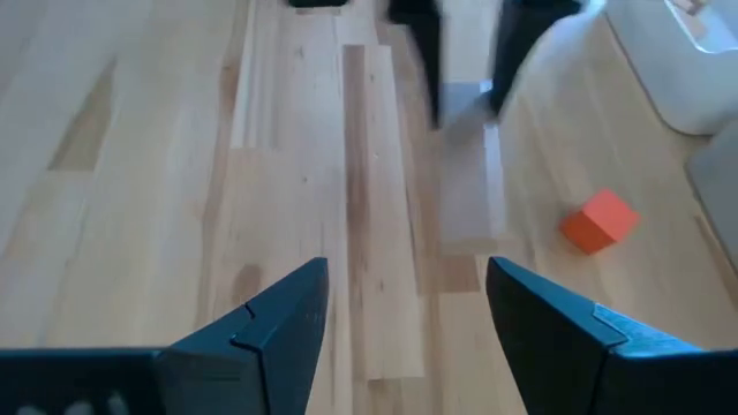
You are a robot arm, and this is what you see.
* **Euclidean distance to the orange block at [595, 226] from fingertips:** 8in
